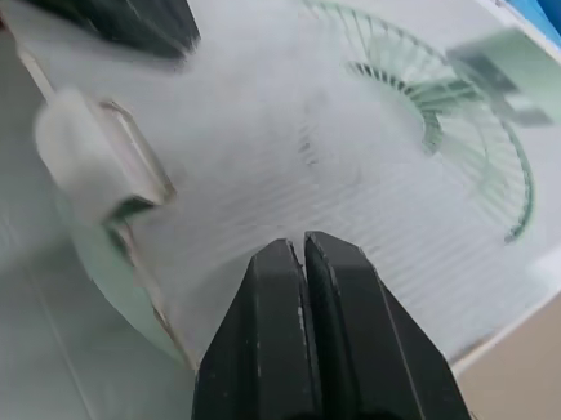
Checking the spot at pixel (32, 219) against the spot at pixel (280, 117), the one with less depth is the spot at pixel (280, 117).
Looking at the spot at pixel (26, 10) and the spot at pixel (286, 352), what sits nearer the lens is the spot at pixel (286, 352).
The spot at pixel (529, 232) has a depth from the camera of 14.2cm.
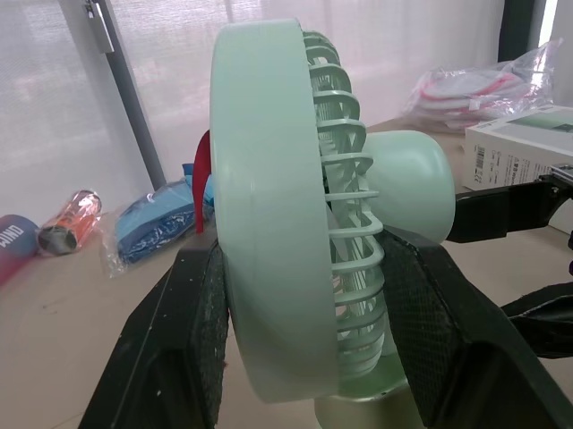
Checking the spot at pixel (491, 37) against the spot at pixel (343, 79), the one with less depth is the spot at pixel (343, 79).
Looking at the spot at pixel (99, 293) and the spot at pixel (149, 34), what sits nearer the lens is the spot at pixel (99, 293).
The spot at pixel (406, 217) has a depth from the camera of 12.3cm.
